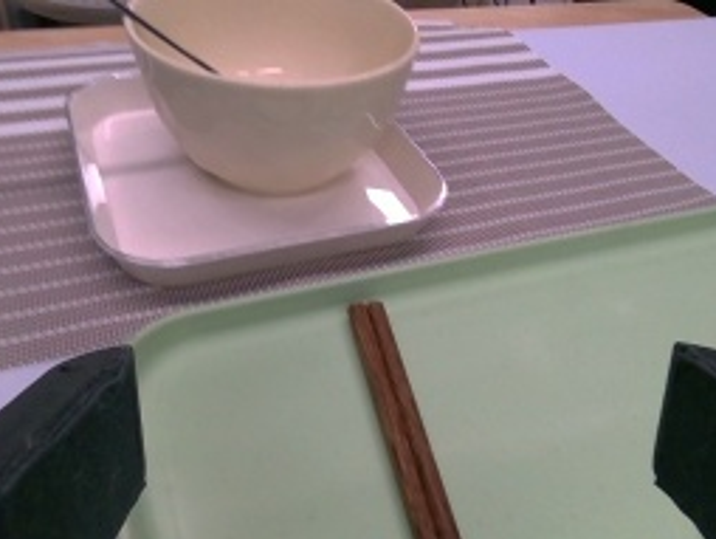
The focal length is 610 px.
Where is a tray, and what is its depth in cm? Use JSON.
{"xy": [190, 232], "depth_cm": 26.0}
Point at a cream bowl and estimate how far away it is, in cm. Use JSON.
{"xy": [277, 119], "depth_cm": 22.5}
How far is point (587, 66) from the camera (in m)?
0.416
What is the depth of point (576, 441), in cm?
20.5
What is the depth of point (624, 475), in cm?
19.8
